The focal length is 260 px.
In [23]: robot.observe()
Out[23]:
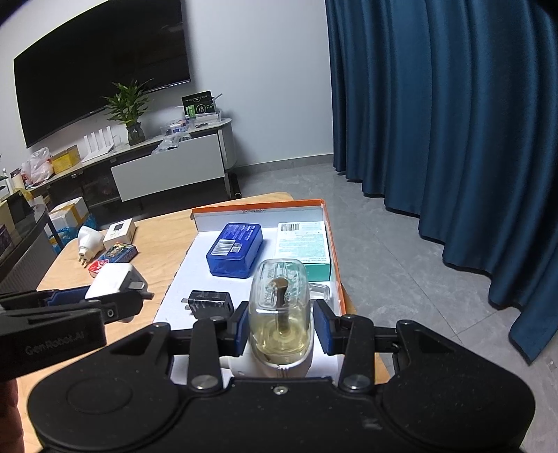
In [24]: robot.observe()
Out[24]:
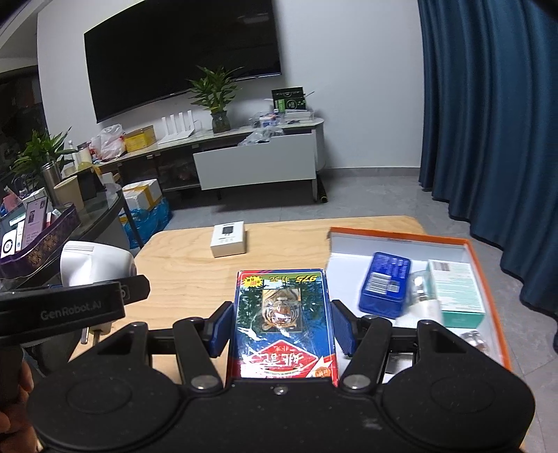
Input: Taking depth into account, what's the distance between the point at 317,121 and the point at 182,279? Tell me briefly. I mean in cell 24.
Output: Around 1183 mm, point to point.
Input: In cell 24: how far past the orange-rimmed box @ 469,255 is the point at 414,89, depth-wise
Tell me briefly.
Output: Around 951 mm deeper.
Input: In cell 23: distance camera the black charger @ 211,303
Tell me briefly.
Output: About 266 mm from the camera.
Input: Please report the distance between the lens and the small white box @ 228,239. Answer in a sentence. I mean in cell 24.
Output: It's 443 mm away.
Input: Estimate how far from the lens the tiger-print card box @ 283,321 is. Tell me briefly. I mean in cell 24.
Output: 115 mm.
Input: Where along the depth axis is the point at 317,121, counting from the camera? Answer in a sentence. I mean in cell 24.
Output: It's 1275 mm away.
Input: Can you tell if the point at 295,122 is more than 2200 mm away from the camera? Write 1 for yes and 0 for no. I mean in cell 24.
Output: 0
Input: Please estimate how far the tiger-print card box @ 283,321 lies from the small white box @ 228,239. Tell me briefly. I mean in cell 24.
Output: About 343 mm, straight-line.
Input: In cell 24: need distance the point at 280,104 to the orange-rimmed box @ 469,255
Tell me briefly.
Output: Roughly 1378 mm.
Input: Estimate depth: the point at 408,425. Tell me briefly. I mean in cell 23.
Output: Somewhere near 39 mm.
